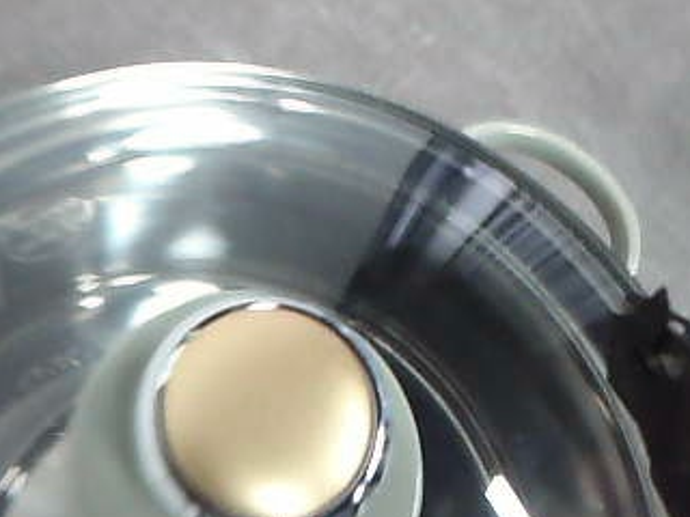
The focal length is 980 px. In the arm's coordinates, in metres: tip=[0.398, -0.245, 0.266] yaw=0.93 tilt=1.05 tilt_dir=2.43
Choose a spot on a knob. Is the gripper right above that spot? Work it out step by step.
Knob: pixel (268, 425)
Spot straight below the gripper: (247, 484)
Gap right in the image ≈ 0.003 m
Gap up in the image ≈ 0.011 m
Image right, in the arm's axes = (cos(yaw), sin(yaw)) = (cos(0.93), sin(0.93)) = (0.598, 0.802)
Image up, in the arm's axes = (-sin(yaw), cos(yaw)) = (-0.802, 0.598)
Move = gap right * image right + gap up * image up = 0.003 * (0.598, 0.802) + 0.011 * (-0.802, 0.598) = (-0.007, 0.009) m
Target = tip + move = (0.398, -0.245) + (-0.007, 0.009) = (0.391, -0.236) m
Length of the move = sqrt((-0.007)^2 + 0.009^2) = 0.011 m
Lined up (within 0.02 m)? 0.011 < 0.02, so yes
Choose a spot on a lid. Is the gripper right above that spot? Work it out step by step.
Lid: pixel (145, 177)
Spot straight below the gripper: (247, 484)
Gap right in the image ≈ -0.029 m
Gap up in the image ≈ 0.117 m
Image right, in the arm's axes = (cos(yaw), sin(yaw)) = (cos(0.93), sin(0.93)) = (0.598, 0.802)
Image up, in the arm's axes = (-sin(yaw), cos(yaw)) = (-0.802, 0.598)
Move = gap right * image right + gap up * image up = -0.029 * (0.598, 0.802) + 0.117 * (-0.802, 0.598) = (-0.111, 0.047) m
Target = tip + move = (0.398, -0.245) + (-0.111, 0.047) = (0.287, -0.198) m
Length of the move = sqrt((-0.111)^2 + 0.047^2) = 0.121 m
Lined up (within 0.02 m)? 0.121 >= 0.02, so no
